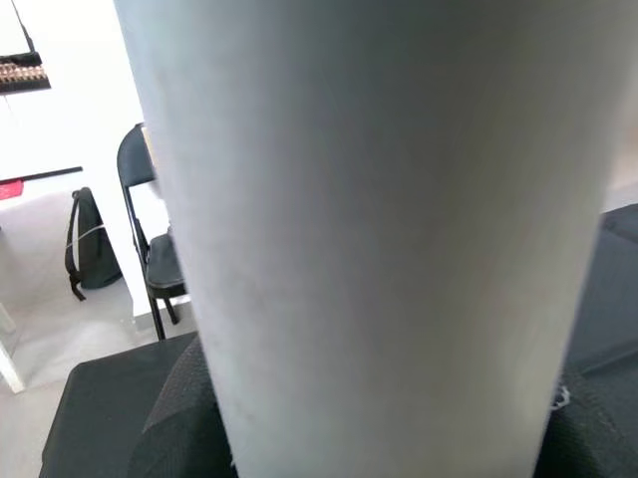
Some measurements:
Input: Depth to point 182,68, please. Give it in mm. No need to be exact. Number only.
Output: 42
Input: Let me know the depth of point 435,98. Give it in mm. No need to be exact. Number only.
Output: 38
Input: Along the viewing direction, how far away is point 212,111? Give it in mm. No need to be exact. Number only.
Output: 42
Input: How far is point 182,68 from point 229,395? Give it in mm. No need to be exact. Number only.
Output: 46
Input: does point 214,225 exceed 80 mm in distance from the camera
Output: Nope
